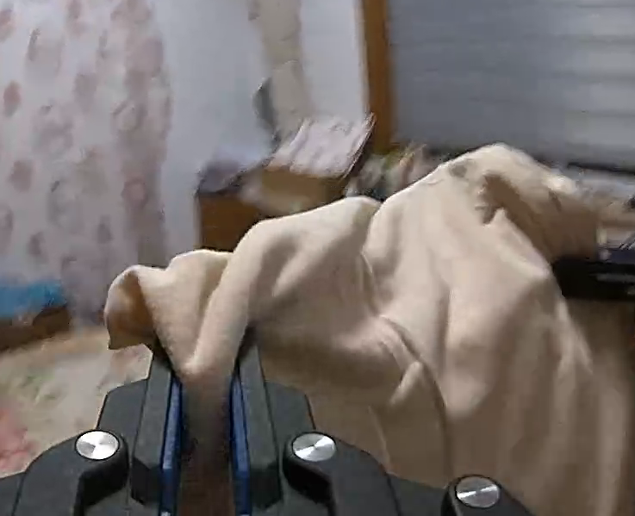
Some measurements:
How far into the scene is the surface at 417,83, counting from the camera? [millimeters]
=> 2013 millimeters.
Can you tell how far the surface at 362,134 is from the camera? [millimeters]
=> 2099 millimeters.
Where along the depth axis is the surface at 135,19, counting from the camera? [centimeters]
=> 198.6 centimeters.
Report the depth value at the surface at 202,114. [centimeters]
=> 233.3 centimeters.
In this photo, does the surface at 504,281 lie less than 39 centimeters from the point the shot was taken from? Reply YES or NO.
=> YES.
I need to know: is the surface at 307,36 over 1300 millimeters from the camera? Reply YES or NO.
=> YES.
